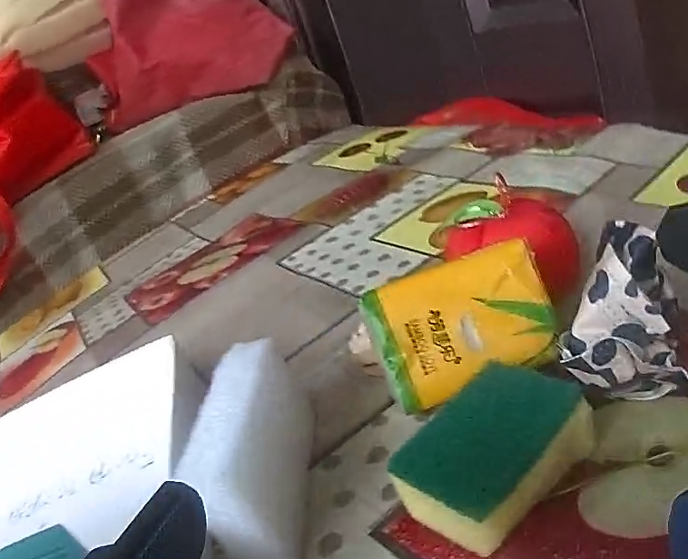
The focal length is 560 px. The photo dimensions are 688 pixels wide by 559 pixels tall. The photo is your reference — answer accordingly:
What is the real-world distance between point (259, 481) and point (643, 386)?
142 mm

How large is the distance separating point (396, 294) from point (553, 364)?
7.1 centimetres

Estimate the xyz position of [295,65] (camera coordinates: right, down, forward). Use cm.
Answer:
(-8.3, -32.9, 82.1)

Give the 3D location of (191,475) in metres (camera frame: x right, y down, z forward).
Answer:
(-0.051, 0.062, 0.170)

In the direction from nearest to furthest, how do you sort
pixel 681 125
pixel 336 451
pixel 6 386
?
pixel 336 451
pixel 6 386
pixel 681 125

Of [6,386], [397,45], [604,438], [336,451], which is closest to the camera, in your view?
[604,438]

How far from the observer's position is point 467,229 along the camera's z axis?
272mm

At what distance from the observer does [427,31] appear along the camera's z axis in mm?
938

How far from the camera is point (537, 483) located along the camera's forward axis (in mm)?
158

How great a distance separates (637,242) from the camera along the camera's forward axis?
6.74 inches

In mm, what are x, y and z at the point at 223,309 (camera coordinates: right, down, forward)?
(-88, 21, 404)

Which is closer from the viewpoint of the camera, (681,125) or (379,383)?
(379,383)

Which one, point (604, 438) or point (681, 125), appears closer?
point (604, 438)

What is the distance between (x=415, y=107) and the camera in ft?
3.15

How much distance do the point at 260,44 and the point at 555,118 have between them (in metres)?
0.47

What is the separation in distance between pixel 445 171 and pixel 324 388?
0.28 meters

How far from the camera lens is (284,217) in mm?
534

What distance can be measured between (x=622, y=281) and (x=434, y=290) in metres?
0.08

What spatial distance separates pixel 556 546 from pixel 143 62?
797mm

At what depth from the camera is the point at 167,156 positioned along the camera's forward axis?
781mm

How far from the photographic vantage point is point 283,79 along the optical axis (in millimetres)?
810

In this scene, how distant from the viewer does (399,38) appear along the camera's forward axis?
914 millimetres

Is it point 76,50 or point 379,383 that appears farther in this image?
point 76,50
